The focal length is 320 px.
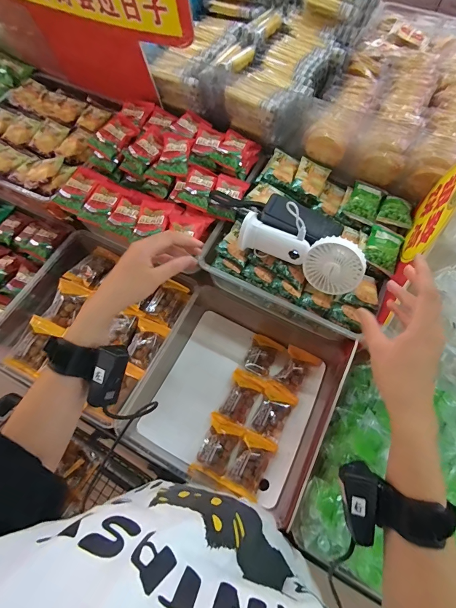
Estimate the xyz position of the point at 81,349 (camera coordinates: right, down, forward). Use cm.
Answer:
(-16.5, 5.2, 36.0)

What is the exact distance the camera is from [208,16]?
68.4cm

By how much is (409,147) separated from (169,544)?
0.625 m

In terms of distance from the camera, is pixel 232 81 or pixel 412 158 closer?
pixel 412 158

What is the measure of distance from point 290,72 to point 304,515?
2.463ft

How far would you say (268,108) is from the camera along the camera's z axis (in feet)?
1.817

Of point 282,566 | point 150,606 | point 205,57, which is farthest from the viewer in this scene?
point 205,57

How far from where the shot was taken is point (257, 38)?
0.609 metres

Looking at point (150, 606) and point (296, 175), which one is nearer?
point (150, 606)

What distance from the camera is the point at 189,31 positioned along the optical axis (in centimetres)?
49.9

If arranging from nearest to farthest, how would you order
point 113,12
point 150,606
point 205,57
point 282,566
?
point 150,606 → point 282,566 → point 113,12 → point 205,57

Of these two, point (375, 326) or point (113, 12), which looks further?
point (113, 12)

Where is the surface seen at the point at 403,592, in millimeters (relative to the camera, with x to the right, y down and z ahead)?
(157, 257, 284)

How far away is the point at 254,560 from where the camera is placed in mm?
303

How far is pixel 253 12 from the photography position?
2.134 feet

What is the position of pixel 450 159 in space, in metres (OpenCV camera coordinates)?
(0.354, -0.229, 0.508)

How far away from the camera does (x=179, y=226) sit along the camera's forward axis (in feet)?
1.733

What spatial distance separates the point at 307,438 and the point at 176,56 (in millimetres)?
779

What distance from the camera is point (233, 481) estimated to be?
527 millimetres

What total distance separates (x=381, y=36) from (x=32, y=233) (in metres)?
0.969

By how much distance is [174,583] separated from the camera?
0.211 meters

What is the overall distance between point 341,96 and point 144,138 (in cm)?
38.7

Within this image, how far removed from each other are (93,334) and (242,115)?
0.481 meters
